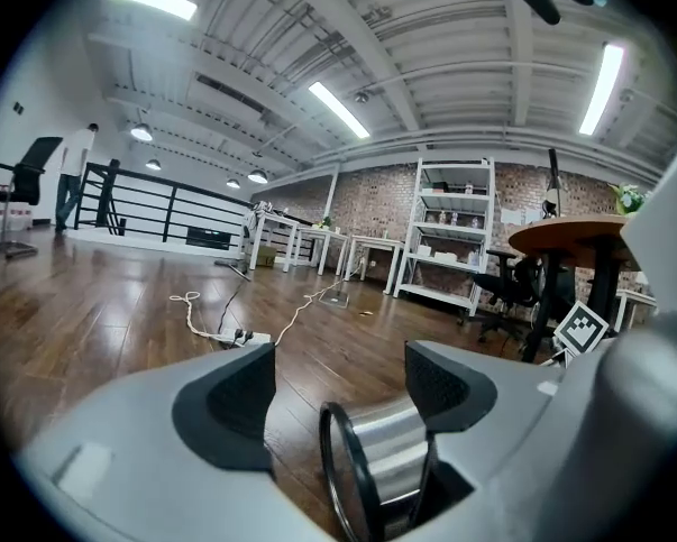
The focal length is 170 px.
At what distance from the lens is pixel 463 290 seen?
6.955 feet

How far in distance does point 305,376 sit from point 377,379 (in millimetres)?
265

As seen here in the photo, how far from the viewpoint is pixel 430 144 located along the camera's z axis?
222.1 cm

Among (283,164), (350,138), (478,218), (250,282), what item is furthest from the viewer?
(283,164)

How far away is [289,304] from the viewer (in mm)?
1185

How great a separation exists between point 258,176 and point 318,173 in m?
1.567

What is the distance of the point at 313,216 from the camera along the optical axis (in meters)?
4.193

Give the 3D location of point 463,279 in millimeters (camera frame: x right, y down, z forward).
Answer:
(1802, 148, 2127)

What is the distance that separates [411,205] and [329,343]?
8.980 ft

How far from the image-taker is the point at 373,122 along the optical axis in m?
2.446

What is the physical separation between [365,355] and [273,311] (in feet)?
1.978

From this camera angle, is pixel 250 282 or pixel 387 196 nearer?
pixel 250 282

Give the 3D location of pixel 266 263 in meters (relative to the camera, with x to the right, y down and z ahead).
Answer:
(-1.130, -0.117, 2.561)

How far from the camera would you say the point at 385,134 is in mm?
2676

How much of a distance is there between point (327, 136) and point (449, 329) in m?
4.017

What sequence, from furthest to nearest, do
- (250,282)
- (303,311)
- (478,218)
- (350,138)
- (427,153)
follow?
(350,138) → (427,153) → (478,218) → (250,282) → (303,311)

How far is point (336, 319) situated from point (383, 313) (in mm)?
506

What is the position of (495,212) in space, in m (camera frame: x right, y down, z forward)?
(2.255, -0.815, 1.813)

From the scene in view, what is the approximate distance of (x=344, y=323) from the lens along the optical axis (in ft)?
3.452

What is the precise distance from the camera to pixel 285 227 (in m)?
2.386

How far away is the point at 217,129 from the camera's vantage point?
2.682 metres

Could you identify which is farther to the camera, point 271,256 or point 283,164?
point 283,164

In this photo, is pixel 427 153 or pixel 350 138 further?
pixel 350 138
